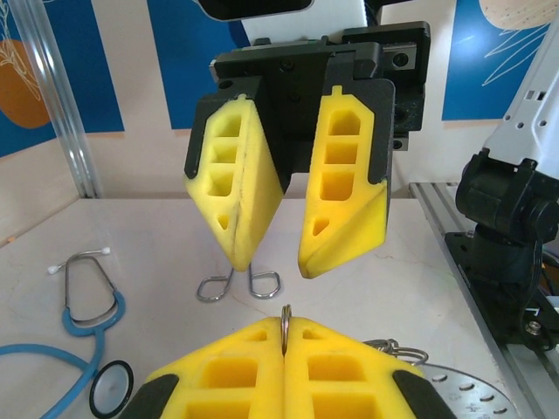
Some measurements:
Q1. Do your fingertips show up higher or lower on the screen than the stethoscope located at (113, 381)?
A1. higher

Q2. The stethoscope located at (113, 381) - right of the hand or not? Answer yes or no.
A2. no

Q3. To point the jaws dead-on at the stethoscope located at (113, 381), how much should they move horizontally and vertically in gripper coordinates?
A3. 15.3 centimetres to the left and 20.3 centimetres down

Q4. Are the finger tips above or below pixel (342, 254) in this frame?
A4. below

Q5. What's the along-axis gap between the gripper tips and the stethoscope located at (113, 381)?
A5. 14.0 centimetres

